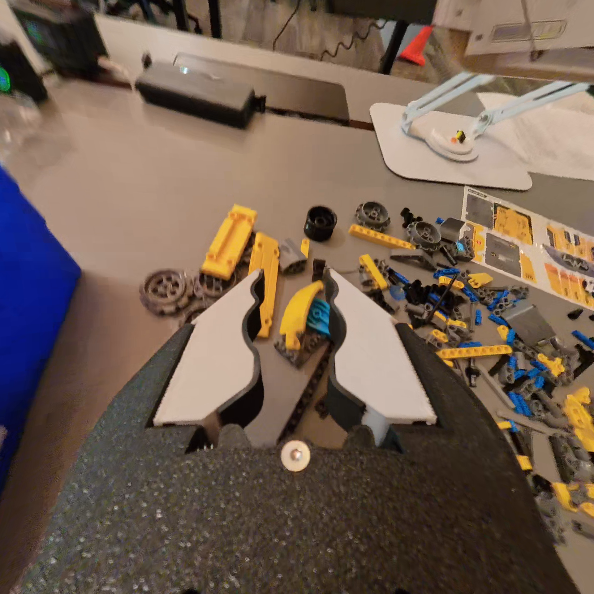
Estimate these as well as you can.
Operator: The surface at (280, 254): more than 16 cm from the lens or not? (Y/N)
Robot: Y.
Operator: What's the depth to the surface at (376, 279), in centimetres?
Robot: 23.8 cm.
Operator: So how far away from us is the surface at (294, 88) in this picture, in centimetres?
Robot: 37.7 cm.
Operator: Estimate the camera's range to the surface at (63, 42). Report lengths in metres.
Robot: 0.282 m.
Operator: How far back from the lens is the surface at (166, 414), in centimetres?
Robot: 6.3 cm.
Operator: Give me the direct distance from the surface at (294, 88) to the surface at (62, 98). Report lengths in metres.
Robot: 0.294 m.
